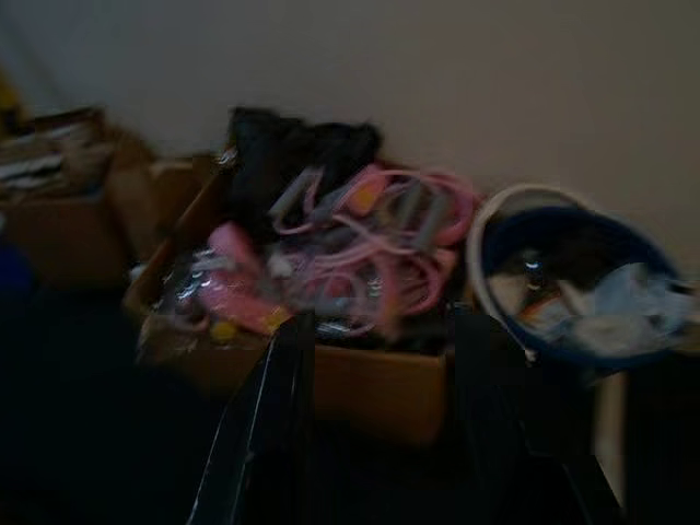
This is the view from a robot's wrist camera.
the surface at <333, 201> camera range: 66 centimetres
range to the surface at <361, 288>: 61 centimetres
estimated depth of the surface at <44, 59>: 102 centimetres
estimated depth of the surface at <395, 291>: 61 centimetres
the surface at <242, 137> distance from lens: 78 centimetres
depth at the surface at <375, 219>: 66 centimetres
depth of the surface at <479, 237>: 65 centimetres
